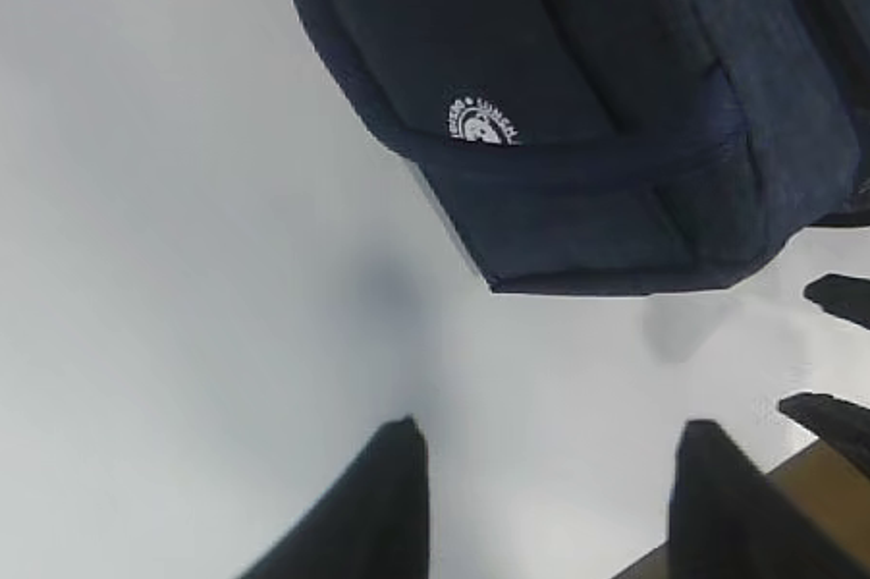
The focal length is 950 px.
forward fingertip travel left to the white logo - 19.0 centimetres
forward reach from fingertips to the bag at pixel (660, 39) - 15.3 centimetres
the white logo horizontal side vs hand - left
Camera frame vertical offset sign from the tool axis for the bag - up
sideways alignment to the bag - 2.9 centimetres right
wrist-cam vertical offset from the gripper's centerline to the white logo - 0.4 centimetres up
